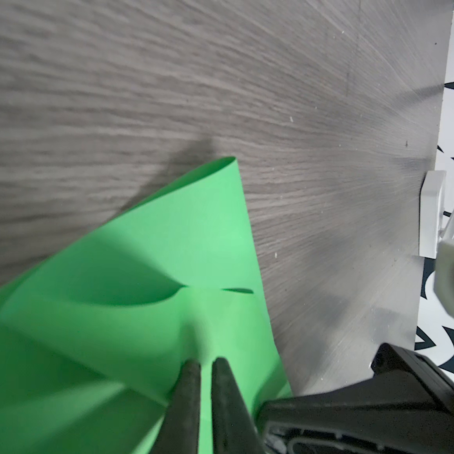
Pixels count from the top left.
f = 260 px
Measured from the fingertips, the green paper at [38, 383] is 5 cm away.
